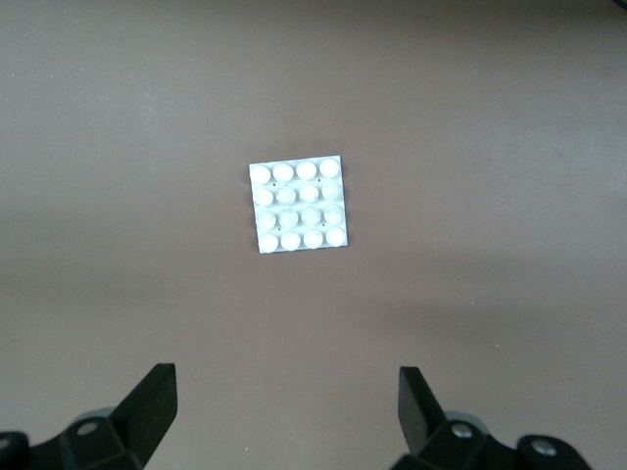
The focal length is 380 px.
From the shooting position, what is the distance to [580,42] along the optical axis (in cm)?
49.3

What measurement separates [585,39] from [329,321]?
514mm

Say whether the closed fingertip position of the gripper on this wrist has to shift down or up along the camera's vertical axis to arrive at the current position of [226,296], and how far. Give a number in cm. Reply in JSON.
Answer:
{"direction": "down", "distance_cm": 2.9}

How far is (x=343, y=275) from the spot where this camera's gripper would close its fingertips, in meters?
0.39

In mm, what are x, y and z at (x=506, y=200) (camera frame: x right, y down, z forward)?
(266, -51, 529)

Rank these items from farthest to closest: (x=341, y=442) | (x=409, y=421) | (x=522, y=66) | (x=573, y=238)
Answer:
(x=341, y=442) > (x=573, y=238) > (x=522, y=66) > (x=409, y=421)

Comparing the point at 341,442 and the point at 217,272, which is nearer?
the point at 217,272

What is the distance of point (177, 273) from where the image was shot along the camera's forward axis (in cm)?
55.9

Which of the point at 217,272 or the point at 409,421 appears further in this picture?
the point at 217,272

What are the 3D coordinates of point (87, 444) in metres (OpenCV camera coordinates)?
(-0.063, 0.057, 0.103)

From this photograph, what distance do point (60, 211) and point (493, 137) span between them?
2.050 feet

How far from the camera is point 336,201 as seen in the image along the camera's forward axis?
1.744ft

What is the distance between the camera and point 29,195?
1.790 feet

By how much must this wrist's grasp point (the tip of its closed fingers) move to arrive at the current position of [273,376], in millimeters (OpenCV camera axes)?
(-54, 156, 418)

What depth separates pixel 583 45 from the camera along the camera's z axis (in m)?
0.49

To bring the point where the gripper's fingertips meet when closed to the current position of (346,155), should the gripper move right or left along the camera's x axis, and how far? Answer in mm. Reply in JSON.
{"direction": "right", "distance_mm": 53}

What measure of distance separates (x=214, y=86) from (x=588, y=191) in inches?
21.18

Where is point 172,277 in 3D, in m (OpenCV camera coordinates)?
(-0.212, 0.061, 0.560)

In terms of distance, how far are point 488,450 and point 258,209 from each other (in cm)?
46.2

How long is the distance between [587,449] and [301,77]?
70.7 cm

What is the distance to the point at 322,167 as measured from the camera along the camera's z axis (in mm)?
517

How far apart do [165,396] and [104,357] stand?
535 millimetres

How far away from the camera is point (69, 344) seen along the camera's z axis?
1.909 feet

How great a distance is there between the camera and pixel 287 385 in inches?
22.97

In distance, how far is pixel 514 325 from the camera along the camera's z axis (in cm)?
55.8

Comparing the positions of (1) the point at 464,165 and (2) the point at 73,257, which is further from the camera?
(2) the point at 73,257

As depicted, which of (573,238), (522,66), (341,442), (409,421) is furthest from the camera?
(341,442)
